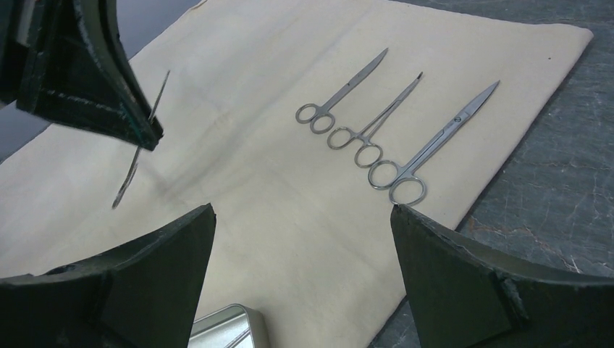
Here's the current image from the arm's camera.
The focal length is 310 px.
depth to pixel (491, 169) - 25.7 centimeters
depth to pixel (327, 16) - 44.8 centimeters
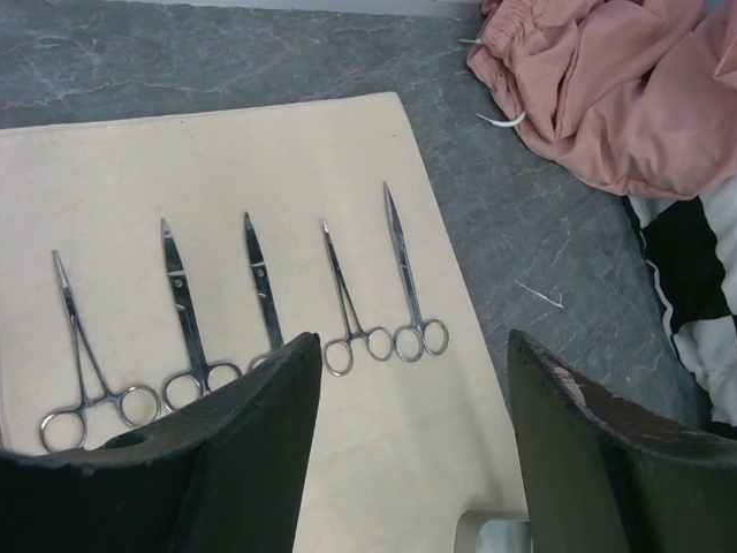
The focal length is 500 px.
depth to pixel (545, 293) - 50.9 centimeters
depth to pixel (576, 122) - 53.7 centimeters
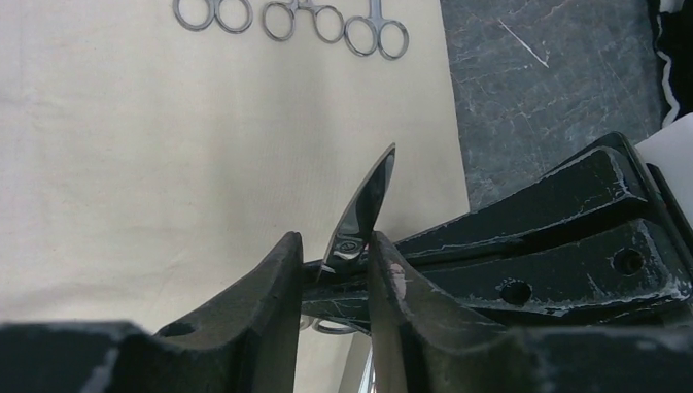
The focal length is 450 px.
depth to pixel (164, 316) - 27.7 centimeters
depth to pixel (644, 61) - 47.3 centimeters
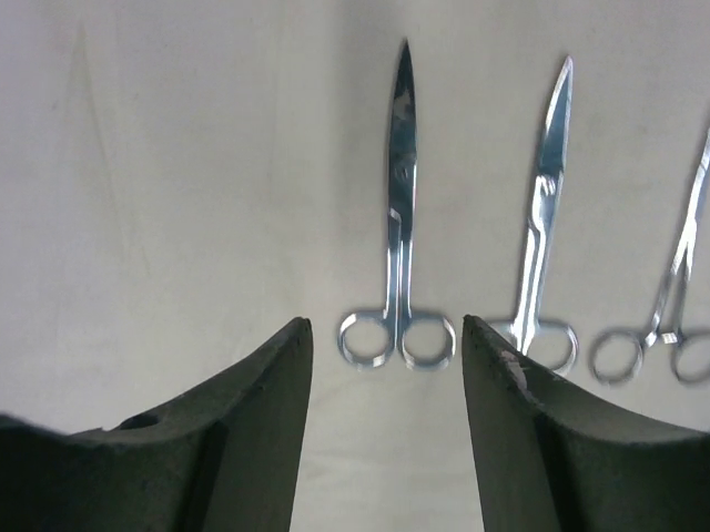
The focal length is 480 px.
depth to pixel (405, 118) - 17.7 centimeters
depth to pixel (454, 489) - 24.4 centimeters
